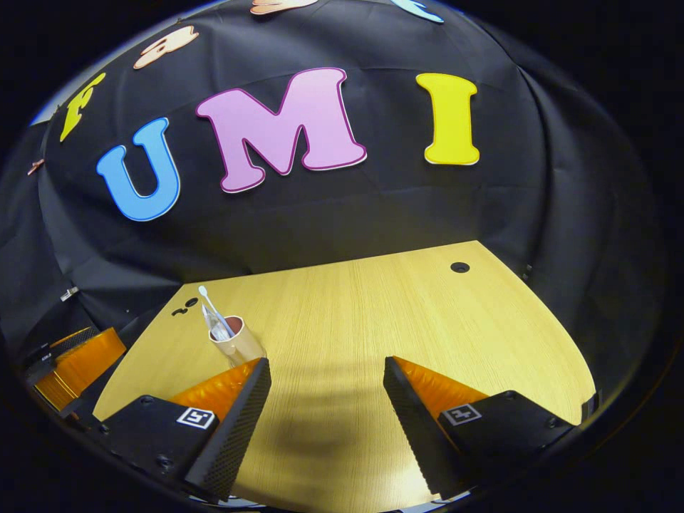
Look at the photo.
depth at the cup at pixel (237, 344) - 13.4 inches
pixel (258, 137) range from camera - 16.6 inches
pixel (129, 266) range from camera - 22.5 inches
